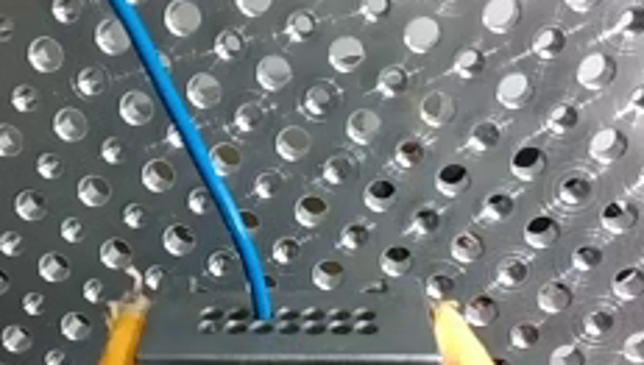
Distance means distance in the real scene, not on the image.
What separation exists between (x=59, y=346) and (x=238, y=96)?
0.322 ft

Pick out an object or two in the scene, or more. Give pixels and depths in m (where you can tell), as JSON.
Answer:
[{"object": "blue cable", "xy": [171, 93]}, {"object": "grey connector", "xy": [349, 352], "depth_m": 0.111}]

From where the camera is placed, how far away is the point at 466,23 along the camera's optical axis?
220mm

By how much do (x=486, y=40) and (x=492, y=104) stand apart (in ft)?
0.06

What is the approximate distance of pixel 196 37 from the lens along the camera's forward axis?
8.87 inches

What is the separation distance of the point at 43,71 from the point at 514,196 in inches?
5.27

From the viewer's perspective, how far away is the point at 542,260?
0.778 ft

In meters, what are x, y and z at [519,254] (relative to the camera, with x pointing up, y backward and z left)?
(-0.020, -0.237, -0.055)

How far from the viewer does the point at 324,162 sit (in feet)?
0.76

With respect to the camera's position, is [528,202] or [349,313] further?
[528,202]

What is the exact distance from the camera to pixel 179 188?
0.779 feet

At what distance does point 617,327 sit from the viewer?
241mm

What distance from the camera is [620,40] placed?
0.719ft

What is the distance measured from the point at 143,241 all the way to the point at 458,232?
0.297 ft

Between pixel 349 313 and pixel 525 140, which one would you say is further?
pixel 525 140

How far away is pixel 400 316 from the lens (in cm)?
11.9

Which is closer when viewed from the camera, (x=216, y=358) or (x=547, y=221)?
(x=216, y=358)

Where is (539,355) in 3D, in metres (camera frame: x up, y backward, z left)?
(-0.050, -0.245, -0.063)
